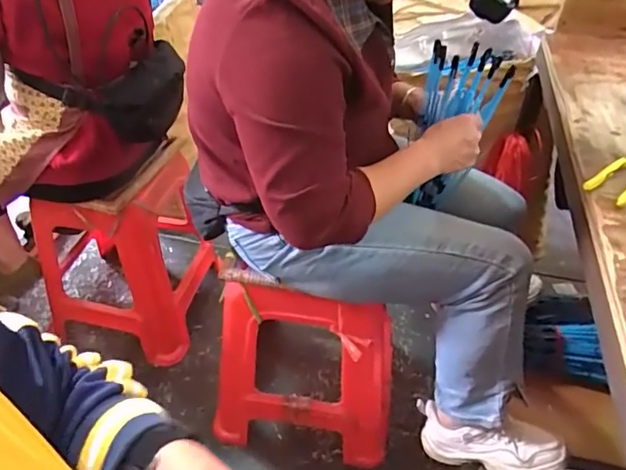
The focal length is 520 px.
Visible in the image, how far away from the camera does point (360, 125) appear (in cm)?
74.5

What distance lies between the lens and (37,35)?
2.607ft

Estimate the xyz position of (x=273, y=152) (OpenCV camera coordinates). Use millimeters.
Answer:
(-48, -98, 606)

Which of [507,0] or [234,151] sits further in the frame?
[234,151]

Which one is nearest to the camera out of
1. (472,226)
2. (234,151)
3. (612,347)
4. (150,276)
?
(612,347)

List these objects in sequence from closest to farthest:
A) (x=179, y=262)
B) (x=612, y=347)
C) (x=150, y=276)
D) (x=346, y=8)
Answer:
(x=612, y=347), (x=346, y=8), (x=150, y=276), (x=179, y=262)

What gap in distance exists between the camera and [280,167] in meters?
0.608

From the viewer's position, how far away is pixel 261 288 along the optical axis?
3.022ft

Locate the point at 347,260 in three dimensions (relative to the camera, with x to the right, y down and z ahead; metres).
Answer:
(0.051, 0.038, 0.798)

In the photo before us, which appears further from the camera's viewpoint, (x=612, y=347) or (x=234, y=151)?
(x=234, y=151)

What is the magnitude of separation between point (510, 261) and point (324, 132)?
0.384 metres

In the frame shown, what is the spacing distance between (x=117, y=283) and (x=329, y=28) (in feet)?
3.922

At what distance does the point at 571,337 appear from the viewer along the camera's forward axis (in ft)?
4.400

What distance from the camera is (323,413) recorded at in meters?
1.086

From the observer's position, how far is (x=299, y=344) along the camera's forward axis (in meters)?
1.466

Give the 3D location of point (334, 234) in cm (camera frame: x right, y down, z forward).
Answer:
(2.6, -0.1, 64.2)

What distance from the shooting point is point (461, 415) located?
3.142 feet

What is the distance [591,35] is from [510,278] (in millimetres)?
601

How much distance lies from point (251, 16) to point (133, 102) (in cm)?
47.8

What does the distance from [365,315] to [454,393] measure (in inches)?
7.88

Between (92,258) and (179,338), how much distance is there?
50.5 centimetres

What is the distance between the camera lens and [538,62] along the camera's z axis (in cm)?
108.7

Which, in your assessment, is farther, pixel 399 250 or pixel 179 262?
pixel 179 262
